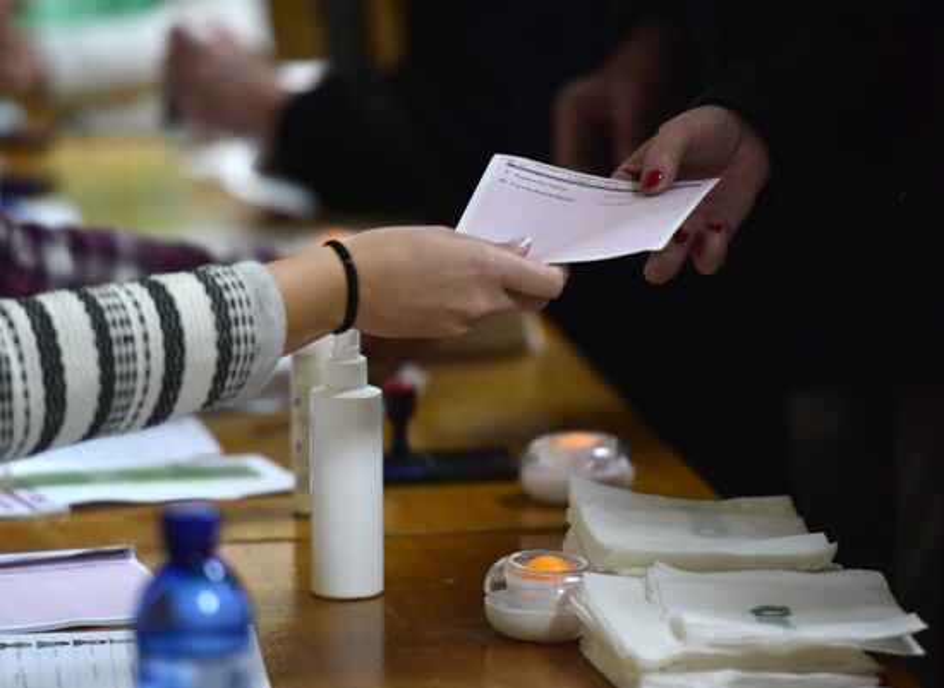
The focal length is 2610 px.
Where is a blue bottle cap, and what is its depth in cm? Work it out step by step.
Location: (191, 527)
Endpoints: (165, 537), (218, 515)
Span in pixels = √((218 − 165)² + (537 − 515)²) = 57 px
True span ≈ 3.0 cm
Depth = focal length × true span / span in pixels = 2610 × 3.0 / 57 = 137.4 cm
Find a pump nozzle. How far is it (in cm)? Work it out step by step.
Location: (345, 362)
Endpoints: (342, 390), (350, 330)
Span in pixels = √((350 − 342)² + (390 − 330)²) = 61 px
True span ≈ 4.1 cm
Depth = focal length × true span / span in pixels = 2610 × 4.1 / 61 = 175.4 cm
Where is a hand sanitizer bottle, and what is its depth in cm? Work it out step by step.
Location: (345, 477)
Endpoints: (345, 597), (349, 330)
Span in pixels = √((349 − 345)² + (597 − 330)²) = 267 px
True span ≈ 18.0 cm
Depth = focal length × true span / span in pixels = 2610 × 18.0 / 267 = 176.0 cm
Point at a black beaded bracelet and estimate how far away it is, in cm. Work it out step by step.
Location: (349, 285)
Endpoints: (340, 242), (352, 326)
Span in pixels = √((352 − 340)² + (326 − 242)²) = 85 px
True span ≈ 5.6 cm
Depth = focal length × true span / span in pixels = 2610 × 5.6 / 85 = 172.0 cm
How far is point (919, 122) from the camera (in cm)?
220.7
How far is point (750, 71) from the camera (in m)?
2.095
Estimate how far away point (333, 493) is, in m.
1.751
